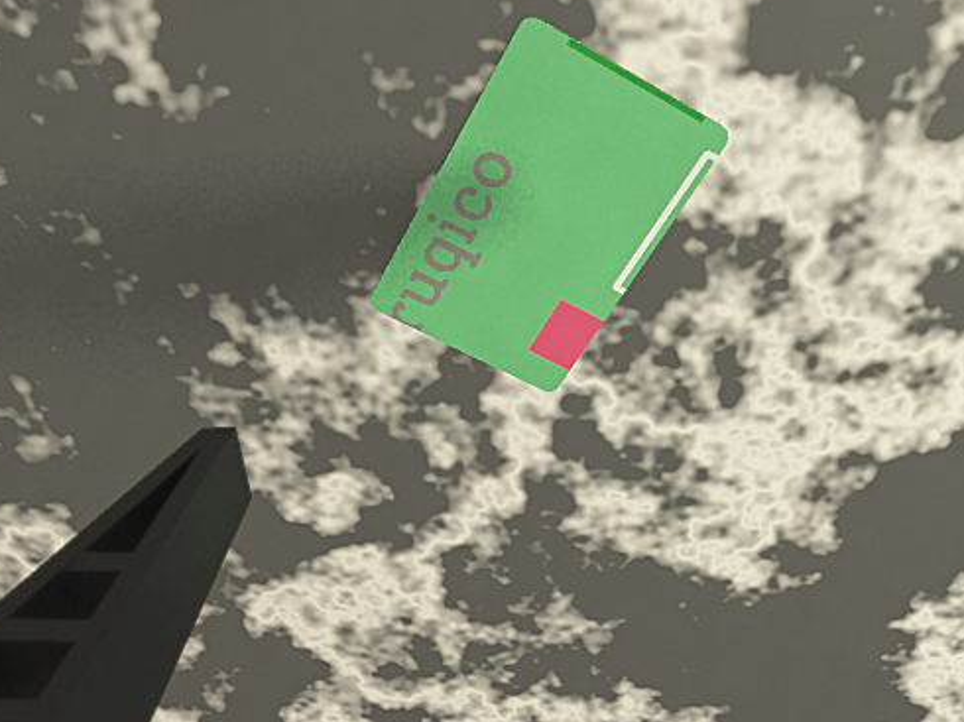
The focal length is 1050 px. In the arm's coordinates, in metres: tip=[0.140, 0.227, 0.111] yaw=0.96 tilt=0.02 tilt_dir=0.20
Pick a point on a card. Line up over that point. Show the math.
Card: pixel (545, 207)
Going straight down, the gripper lands at: (633, 114)
Offset right in the image ≈ -0.021 m
Offset up in the image ≈ -0.024 m
Image right, in the arm's axes = (cos(yaw), sin(yaw)) = (cos(0.96), sin(0.96)) = (0.574, 0.819)
Image up, in the arm's axes = (-sin(yaw), cos(yaw)) = (-0.819, 0.574)
Move = offset right · image right + offset up · image up = -0.021 · (0.574, 0.819) + (-0.024) · (-0.819, 0.574) = (0.008, -0.031) m
New position = tip + move = (0.140, 0.227) + (0.008, -0.031) = (0.148, 0.196) m
Distance to move = √(0.008² + (-0.031)²) = 0.032 m
Lined up already (within 0.02 m)? 0.032 ≥ 0.02, so no
